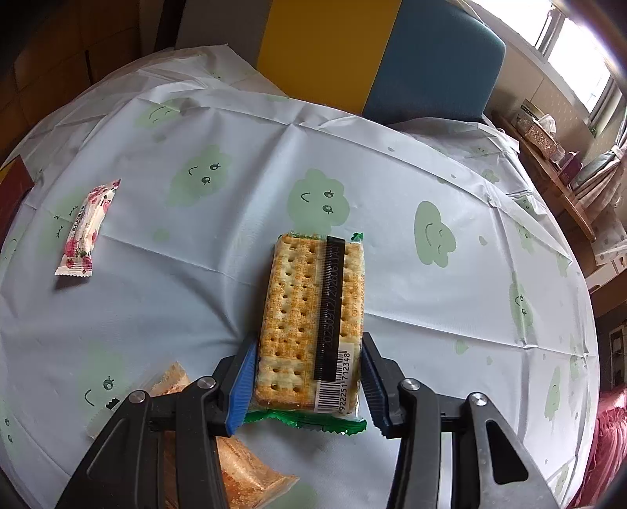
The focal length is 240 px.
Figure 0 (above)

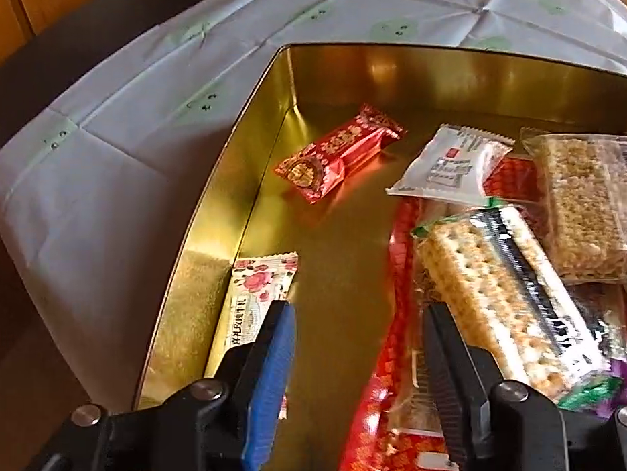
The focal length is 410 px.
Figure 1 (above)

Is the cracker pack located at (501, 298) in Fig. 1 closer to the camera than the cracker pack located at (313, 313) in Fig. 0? No.
